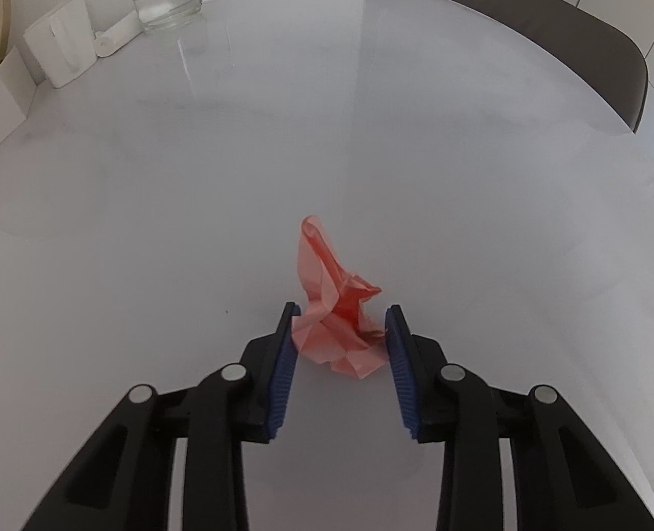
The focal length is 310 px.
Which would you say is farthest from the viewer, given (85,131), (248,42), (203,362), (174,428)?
(248,42)

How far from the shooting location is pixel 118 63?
0.215 m

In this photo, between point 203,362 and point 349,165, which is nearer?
point 203,362

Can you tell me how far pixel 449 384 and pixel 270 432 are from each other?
47 mm

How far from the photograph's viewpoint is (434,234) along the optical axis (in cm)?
13.9

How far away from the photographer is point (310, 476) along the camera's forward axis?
0.323 feet

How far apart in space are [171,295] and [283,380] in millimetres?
70

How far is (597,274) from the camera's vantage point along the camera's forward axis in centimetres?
13.1

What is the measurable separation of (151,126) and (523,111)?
271 mm

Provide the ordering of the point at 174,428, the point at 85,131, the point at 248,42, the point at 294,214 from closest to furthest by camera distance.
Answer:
the point at 174,428
the point at 294,214
the point at 85,131
the point at 248,42

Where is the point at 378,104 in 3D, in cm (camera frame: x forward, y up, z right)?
(17.6, 10.1, 3.2)

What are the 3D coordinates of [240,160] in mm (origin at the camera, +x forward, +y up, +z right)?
(156, 55, -47)

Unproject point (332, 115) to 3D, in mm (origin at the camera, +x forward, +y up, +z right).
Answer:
(171, 89, 3)

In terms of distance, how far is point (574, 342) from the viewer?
0.117 m

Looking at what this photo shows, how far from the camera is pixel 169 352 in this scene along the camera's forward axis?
116 mm

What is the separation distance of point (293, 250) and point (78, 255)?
123mm

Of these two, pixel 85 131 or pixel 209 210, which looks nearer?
pixel 209 210

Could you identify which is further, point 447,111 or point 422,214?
point 447,111

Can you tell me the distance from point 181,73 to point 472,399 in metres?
0.271

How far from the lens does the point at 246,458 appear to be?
0.330 ft

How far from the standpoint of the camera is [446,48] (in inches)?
8.55

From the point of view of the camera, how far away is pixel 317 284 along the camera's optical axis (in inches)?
4.15

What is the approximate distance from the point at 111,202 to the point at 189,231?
6.1 centimetres
